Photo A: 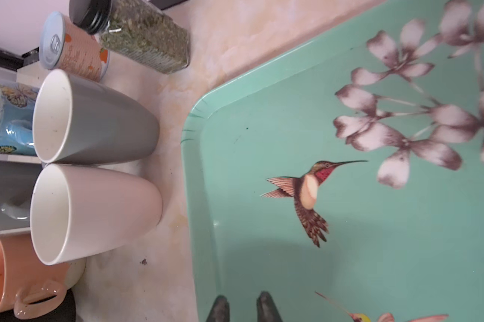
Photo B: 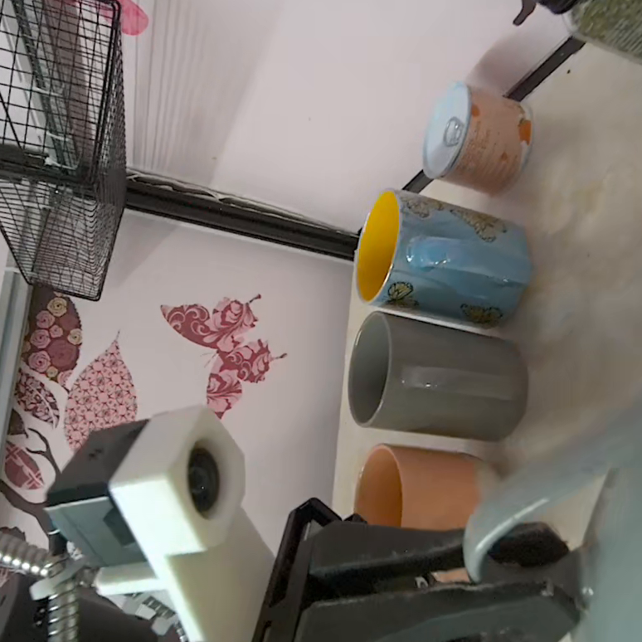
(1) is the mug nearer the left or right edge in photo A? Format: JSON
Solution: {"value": "left"}
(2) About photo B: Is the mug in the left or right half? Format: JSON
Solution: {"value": "right"}
